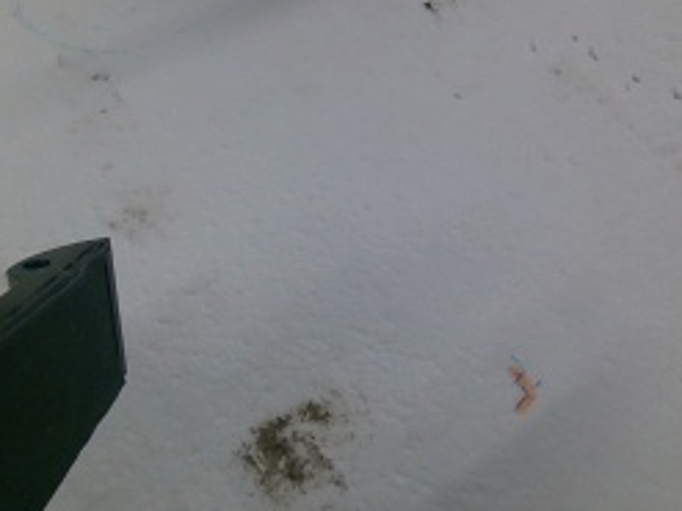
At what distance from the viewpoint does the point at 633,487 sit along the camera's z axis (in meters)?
0.134

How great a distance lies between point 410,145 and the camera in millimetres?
178

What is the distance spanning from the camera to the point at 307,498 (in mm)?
128

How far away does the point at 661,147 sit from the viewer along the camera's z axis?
184mm

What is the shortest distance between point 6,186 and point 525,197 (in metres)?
0.145

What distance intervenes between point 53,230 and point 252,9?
4.03 inches

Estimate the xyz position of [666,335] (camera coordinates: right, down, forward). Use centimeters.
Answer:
(8.3, 2.0, 15.2)

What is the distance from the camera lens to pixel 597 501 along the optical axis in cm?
13.2

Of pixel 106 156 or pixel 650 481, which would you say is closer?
pixel 650 481

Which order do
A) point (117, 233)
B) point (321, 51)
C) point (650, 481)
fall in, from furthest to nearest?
point (321, 51) > point (117, 233) > point (650, 481)

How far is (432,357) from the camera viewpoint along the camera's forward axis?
0.478 ft

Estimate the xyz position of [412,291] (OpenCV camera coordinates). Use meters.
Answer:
(0.018, 0.009, 0.154)

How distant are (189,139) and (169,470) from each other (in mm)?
92

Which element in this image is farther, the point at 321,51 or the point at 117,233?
the point at 321,51

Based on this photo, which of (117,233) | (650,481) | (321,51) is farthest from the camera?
(321,51)

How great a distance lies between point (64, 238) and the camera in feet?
0.510

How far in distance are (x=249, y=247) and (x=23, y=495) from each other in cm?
9.5

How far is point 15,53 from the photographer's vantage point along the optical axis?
7.37 inches

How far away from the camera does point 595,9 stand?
0.707ft

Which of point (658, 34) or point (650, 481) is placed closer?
point (650, 481)

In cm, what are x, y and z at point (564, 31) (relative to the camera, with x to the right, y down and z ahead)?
(7.9, -7.9, 20.8)

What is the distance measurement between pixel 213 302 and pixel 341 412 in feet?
0.136

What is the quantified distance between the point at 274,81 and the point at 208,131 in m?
0.028
